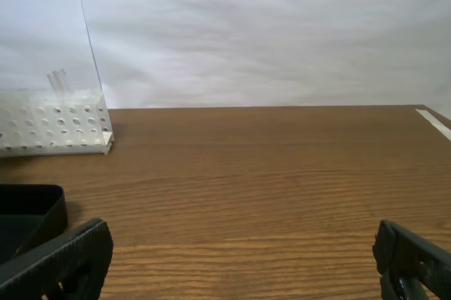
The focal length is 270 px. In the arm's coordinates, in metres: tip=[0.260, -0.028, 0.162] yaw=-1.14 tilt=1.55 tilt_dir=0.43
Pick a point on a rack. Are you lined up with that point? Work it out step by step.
Rack: at (47, 125)
Spot straight below the gripper: below the picture
Gap right in the picture ≈ -0.305 m
Gap up in the picture ≈ 0.309 m
Picture right, in the arm's axes = (cos(yaw), sin(yaw)) = (cos(-1.14), sin(-1.14)) = (0.418, -0.909)
Picture up, in the arm's axes = (-sin(yaw), cos(yaw)) = (0.909, 0.418)
Move = gap right × picture right + gap up × picture up = -0.305 × (0.418, -0.909) + 0.309 × (0.909, 0.418) = (0.153, 0.406) m
Goal = tip + move = (0.260, -0.028) + (0.153, 0.406) = (0.413, 0.378) m
Length of the move = √(0.153² + 0.406²) = 0.434 m
Lined up (within 0.02 m)? 0.434 ≥ 0.02, so no
